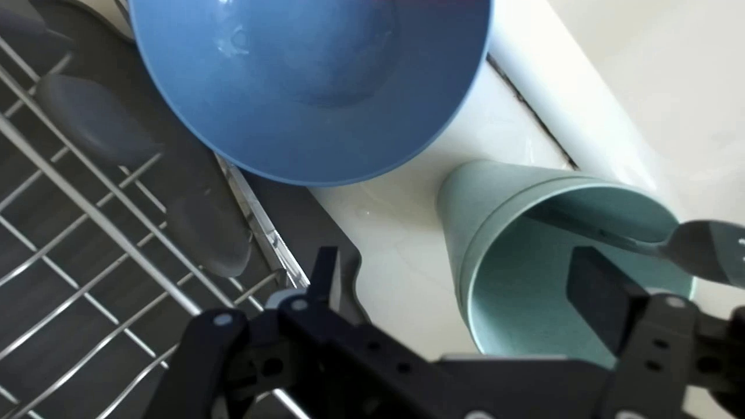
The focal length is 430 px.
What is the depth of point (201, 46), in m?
0.23
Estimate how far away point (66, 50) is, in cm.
22.0
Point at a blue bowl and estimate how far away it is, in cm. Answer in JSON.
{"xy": [316, 86], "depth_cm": 26.9}
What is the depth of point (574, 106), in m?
0.27
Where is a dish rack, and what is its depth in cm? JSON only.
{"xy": [241, 293], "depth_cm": 26.1}
